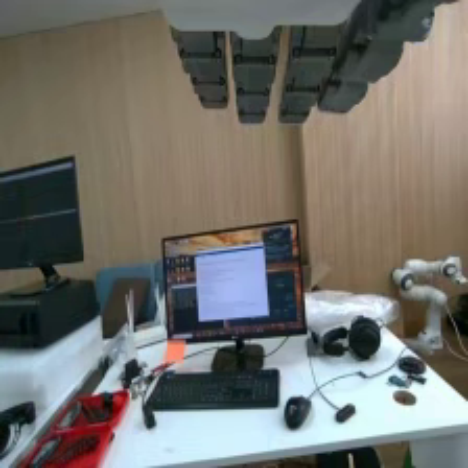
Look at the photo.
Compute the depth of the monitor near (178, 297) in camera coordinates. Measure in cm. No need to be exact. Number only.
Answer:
112
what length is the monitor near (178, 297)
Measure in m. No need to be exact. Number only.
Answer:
0.52
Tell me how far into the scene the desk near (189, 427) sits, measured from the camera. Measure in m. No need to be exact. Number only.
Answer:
0.83
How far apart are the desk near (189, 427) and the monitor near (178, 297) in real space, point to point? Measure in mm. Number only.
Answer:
382
